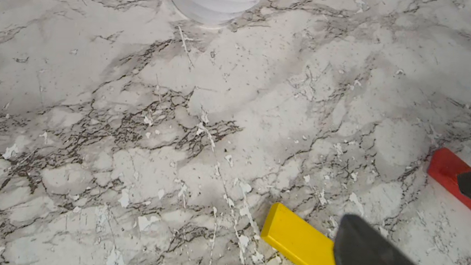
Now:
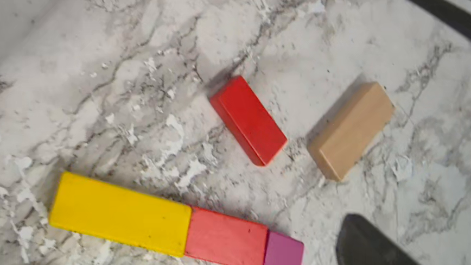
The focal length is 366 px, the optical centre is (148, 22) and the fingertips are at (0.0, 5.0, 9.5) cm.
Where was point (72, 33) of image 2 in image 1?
[283, 107]
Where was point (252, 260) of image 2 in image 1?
out of view
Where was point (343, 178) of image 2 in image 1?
out of view
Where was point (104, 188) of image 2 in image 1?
[308, 226]
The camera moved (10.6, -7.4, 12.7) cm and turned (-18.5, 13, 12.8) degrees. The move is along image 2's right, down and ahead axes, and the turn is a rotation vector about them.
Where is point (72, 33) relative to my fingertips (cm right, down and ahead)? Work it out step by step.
Same point in image 1: (283, 107)
Lens distortion: small
Corrected for the turn = (283, 107) rotated by (18.5, -13, -12.8) degrees = (195, -35)
Shift in x = 195 - 72 = 123 px
Pixels from centre = 195 - 148 = 47 px
Depth = (focal length * move right - pixels from centre * move ahead) / shift = (366 * 10.6 - 47 * 12.7) / 123 = (3879.6 - 596.9) / 123 = 3282.7 / 123 = 26.7 cm
Right of the camera = (x - centre x) * depth / focal length = (72 - 148) * 26.7 / 366 = -5.5 cm
Down from the camera = (y - centre y) * depth / focal length = (33 - 22) * 26.7 / 366 = 0.8 cm
From the fingertips = (right, down, depth) - fingertips = (-5.5, 0.8, 26.7) - (0.0, 5.0, 9.5) = (-5.5, -4.2, 17.2) cm
Between the fingers? no
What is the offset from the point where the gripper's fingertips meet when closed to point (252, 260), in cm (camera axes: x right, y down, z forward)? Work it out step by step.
Same point in image 1: out of view, so can't triangulate
Depth ~ 25.5 cm
Right of the camera ~ 7.2 cm
Down from the camera ~ 15.5 cm
From the fingertips = (right, down, depth) - fingertips = (7.2, 15.5, 25.5) - (0.0, 5.0, 9.5) = (7.2, 10.5, 16.0) cm
Between the fingers? no
